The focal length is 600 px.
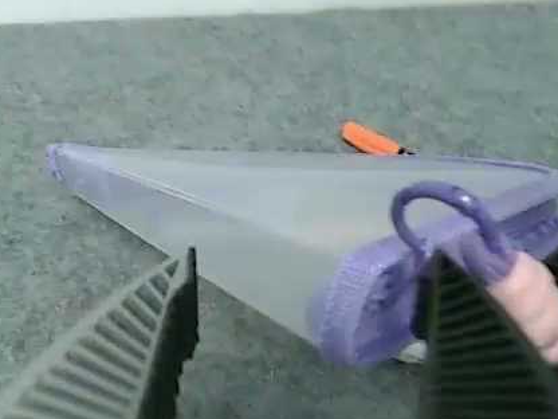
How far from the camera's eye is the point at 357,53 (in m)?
0.50

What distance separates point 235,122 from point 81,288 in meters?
0.16

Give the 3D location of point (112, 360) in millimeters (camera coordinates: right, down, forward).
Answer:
(-26, 23, 95)

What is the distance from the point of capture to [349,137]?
0.41 m

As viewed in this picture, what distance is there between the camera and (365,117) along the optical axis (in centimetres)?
43.8

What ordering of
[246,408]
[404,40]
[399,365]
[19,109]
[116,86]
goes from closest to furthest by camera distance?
[246,408] < [399,365] < [19,109] < [116,86] < [404,40]

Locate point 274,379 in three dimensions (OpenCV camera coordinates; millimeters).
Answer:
(-2, 76, 279)

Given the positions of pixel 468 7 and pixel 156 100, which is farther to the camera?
pixel 468 7

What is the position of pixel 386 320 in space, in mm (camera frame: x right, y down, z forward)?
(28, 28, 159)

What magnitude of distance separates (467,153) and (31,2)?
1.114 feet

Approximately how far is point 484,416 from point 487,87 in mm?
453

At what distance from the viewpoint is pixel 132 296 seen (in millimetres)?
111

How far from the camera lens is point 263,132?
0.40m

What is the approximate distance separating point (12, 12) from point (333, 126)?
0.845 feet

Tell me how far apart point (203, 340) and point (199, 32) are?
287 millimetres

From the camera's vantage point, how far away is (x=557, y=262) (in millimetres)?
159

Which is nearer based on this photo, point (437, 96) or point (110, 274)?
point (110, 274)

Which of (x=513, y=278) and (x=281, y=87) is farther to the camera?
(x=281, y=87)

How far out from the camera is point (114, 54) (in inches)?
17.37

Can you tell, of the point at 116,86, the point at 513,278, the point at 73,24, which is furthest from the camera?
the point at 73,24

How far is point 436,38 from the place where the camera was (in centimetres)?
54.5

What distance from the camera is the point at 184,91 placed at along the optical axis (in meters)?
0.42

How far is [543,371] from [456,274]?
0.094ft
